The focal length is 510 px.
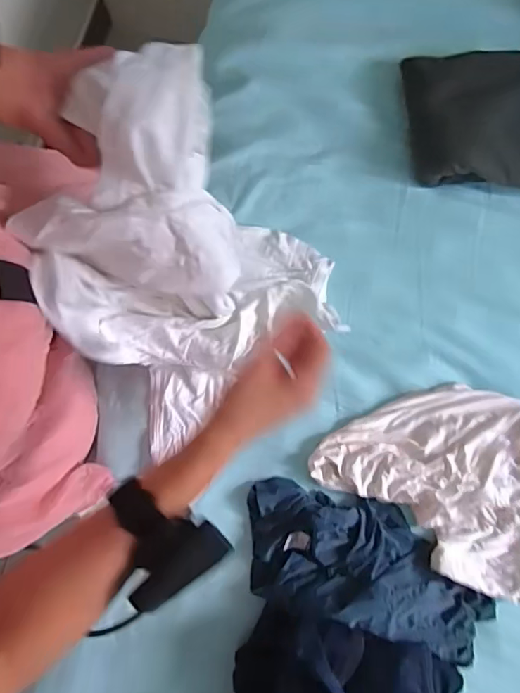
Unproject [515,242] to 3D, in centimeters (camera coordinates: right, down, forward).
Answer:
(39.7, -16.1, 77.3)

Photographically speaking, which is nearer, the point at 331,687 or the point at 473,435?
the point at 331,687

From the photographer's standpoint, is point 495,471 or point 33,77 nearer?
point 33,77

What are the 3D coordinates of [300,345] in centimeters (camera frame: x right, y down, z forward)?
(3.5, -0.1, 41.8)

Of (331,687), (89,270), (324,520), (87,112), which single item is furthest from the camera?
(324,520)

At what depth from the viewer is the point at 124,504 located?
1.200 feet

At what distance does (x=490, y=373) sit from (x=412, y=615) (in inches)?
13.50

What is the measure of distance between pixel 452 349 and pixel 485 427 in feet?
0.390

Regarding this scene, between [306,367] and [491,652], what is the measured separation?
0.539 meters

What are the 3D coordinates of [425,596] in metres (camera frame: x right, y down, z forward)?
(0.212, 0.316, 0.639)

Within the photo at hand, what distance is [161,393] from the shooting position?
2.330 ft

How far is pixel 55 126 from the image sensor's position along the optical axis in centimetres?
38.3

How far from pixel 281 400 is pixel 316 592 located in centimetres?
35.1

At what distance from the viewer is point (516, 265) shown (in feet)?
2.524

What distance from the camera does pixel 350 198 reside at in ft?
2.527

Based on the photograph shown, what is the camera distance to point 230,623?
660 mm

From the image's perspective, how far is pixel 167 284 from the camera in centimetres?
43.7

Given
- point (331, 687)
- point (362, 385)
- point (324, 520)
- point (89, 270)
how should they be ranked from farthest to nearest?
1. point (362, 385)
2. point (324, 520)
3. point (331, 687)
4. point (89, 270)

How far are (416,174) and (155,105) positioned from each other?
0.519 metres

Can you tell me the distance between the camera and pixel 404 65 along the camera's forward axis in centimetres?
77.4

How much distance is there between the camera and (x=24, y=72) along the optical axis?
0.375 metres

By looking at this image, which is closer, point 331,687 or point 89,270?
point 89,270

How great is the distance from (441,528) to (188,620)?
355mm
